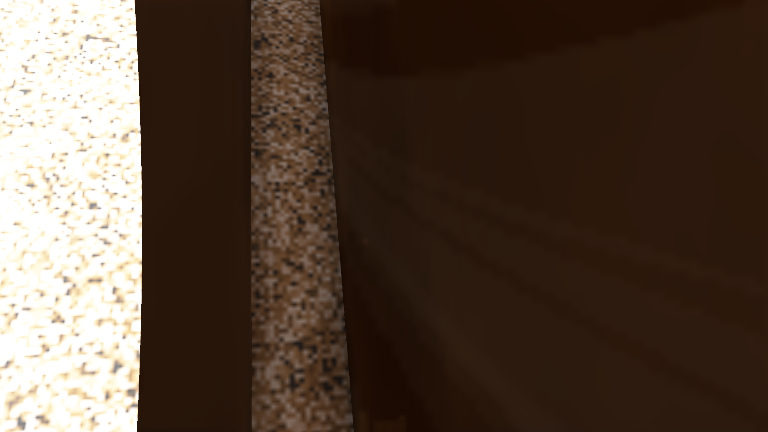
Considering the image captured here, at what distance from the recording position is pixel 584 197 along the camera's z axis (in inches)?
5.74

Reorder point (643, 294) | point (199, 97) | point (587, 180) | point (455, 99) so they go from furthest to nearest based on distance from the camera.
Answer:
point (455, 99) > point (587, 180) > point (643, 294) > point (199, 97)

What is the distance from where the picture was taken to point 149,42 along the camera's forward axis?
20 mm

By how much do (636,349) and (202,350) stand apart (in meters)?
0.109

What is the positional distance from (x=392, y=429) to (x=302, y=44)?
0.476m

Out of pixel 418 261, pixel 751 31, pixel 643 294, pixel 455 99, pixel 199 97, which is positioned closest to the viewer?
pixel 199 97

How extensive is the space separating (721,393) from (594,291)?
4.1cm

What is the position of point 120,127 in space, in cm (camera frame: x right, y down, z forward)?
(-25.6, -8.6, 59.7)

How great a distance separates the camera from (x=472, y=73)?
8.67 inches

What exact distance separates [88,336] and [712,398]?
1.610 feet

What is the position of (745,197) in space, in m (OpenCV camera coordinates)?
(0.058, -0.003, 0.098)

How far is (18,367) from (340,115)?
33.0cm

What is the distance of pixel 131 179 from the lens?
0.570 metres

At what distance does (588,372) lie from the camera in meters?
0.144

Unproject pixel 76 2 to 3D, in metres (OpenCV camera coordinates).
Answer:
(-0.334, -0.232, 0.667)

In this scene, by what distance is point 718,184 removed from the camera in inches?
4.08

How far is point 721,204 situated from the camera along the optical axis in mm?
103

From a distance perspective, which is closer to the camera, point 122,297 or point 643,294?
point 643,294

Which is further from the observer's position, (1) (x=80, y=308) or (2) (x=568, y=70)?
(1) (x=80, y=308)

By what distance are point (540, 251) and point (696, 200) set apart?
6.2 cm

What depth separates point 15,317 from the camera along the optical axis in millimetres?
490

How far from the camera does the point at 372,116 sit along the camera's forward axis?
0.407 meters
